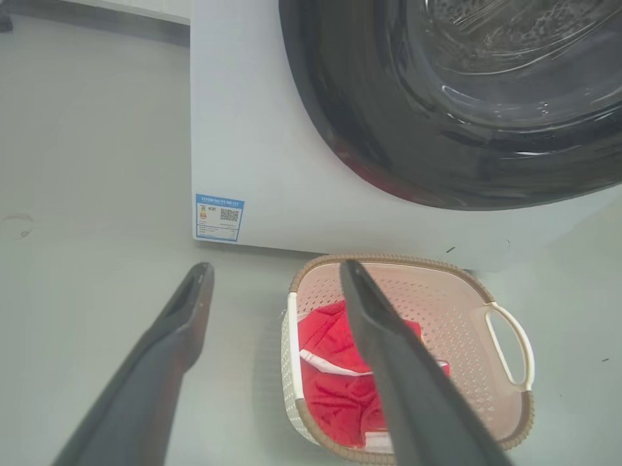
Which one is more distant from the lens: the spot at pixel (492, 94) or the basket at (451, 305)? The basket at (451, 305)
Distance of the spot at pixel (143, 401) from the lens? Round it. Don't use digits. Six centimetres
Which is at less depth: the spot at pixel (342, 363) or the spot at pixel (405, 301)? The spot at pixel (342, 363)
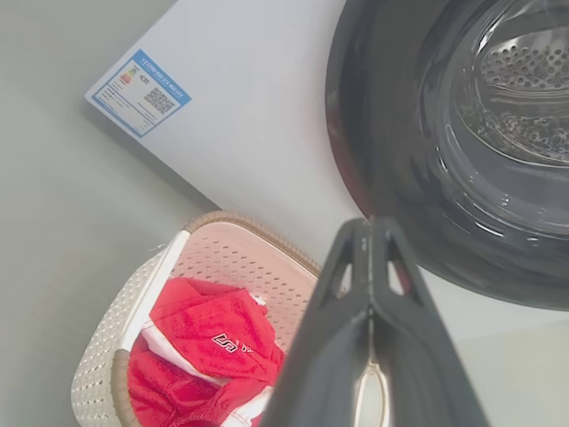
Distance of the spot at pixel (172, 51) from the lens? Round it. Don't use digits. Fifty centimetres
